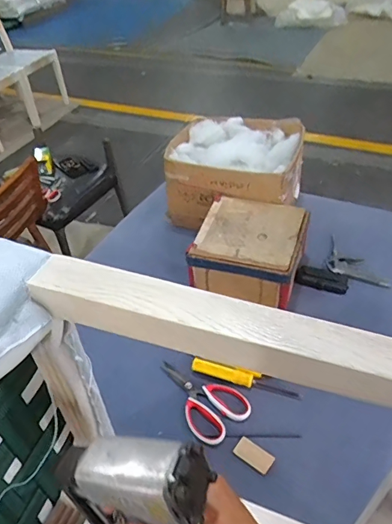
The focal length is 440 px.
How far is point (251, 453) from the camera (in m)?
0.715
